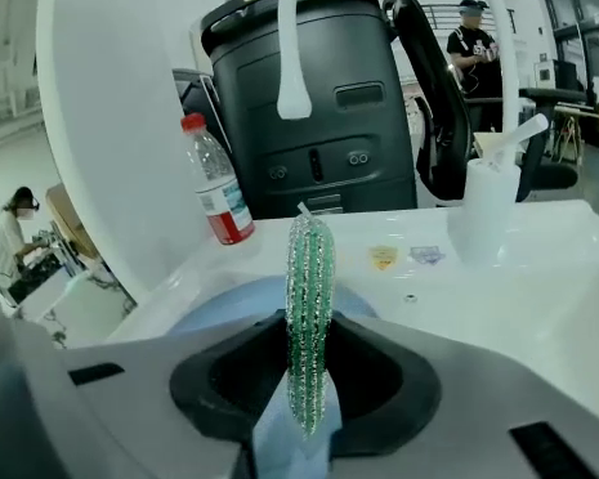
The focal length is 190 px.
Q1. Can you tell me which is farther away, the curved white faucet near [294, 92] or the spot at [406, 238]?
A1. the spot at [406, 238]

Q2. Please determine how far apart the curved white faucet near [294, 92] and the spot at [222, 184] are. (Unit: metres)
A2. 0.162 metres

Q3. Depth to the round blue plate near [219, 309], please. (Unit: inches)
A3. 9.7 inches

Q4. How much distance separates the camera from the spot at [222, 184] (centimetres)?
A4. 25.0 centimetres

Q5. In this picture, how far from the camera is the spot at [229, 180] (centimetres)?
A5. 25.8 centimetres

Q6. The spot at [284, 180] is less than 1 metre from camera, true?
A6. yes

